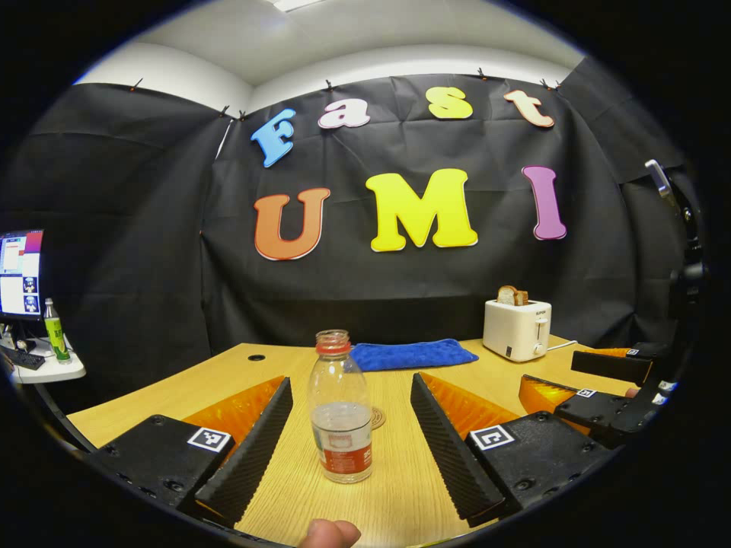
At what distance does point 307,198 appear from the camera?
31.54 inches

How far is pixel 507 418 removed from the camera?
3.08 inches

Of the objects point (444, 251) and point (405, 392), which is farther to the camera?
point (444, 251)

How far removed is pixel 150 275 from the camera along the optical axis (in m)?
0.594

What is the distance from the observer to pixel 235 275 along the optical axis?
804mm

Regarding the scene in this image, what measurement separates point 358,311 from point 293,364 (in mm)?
262

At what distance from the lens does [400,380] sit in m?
0.480

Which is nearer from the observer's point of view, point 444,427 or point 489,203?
point 444,427

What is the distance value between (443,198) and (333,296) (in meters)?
0.489

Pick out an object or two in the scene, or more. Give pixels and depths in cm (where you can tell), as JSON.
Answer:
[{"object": "upright water bottle", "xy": [341, 417]}, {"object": "counter", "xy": [190, 388], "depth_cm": 38.0}]

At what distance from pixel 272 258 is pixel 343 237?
26.0 cm

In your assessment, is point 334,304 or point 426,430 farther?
point 334,304

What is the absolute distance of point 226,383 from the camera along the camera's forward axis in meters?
0.437

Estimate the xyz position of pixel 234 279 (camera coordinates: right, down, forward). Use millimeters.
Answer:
(-491, 23, 807)

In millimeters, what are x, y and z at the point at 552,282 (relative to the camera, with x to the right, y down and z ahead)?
(623, 30, 626)

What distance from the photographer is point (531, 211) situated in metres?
0.620

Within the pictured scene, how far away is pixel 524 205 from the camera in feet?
2.052

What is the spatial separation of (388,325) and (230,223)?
735mm
